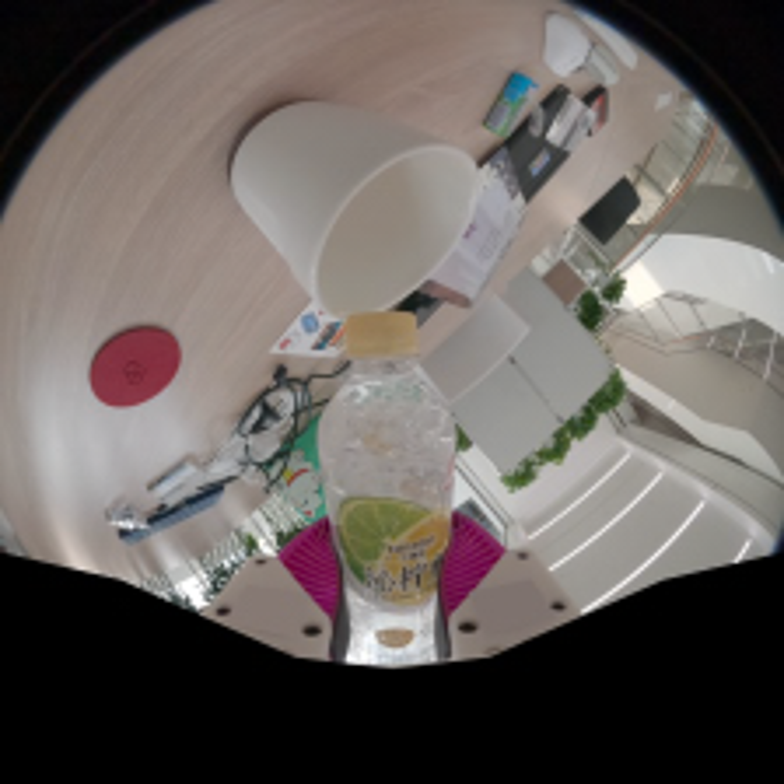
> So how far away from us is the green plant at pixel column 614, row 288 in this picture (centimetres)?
239.7 centimetres
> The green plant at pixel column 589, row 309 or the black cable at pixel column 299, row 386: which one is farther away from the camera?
the green plant
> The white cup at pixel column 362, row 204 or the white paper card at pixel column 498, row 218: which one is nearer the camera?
the white cup
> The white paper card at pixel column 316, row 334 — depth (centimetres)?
36.5 centimetres
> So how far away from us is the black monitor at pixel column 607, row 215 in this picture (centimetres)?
97.2 centimetres
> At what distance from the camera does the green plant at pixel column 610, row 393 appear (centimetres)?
247.6 centimetres
